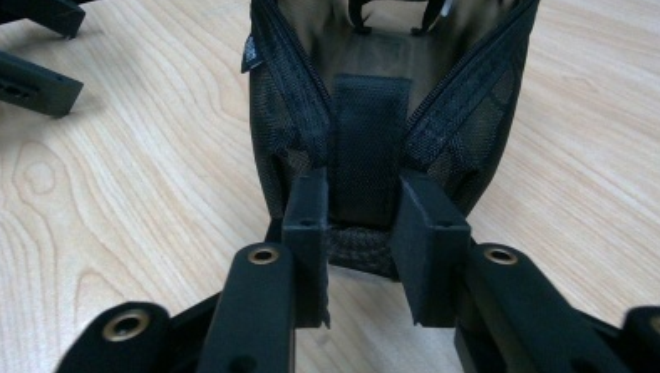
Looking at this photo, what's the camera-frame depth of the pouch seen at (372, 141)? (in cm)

8.7 centimetres.

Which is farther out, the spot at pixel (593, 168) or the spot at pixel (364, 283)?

The spot at pixel (593, 168).

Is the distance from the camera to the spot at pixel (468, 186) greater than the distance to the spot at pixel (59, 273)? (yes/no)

No.

